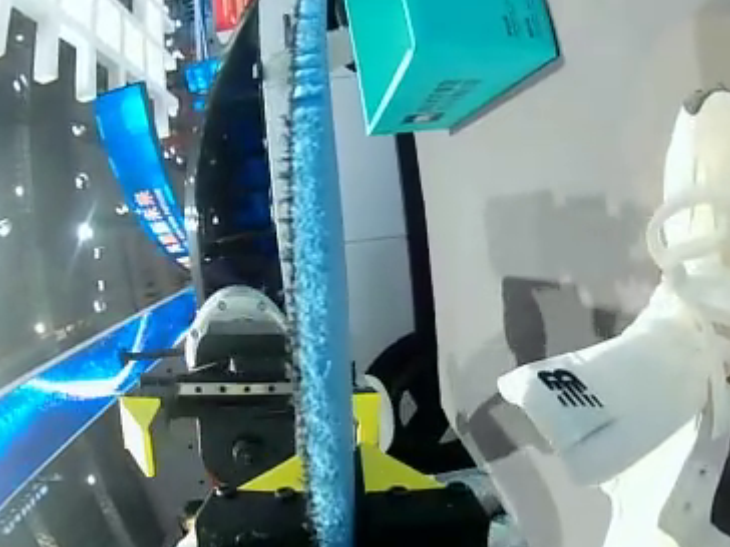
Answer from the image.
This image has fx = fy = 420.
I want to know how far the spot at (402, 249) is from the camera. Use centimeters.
272.4cm.
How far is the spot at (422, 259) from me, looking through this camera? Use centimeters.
275.2cm.
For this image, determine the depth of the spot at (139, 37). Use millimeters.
6333mm.
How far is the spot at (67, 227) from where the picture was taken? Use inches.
212.2in.
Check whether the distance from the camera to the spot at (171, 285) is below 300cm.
No.
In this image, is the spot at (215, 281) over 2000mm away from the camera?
Yes.
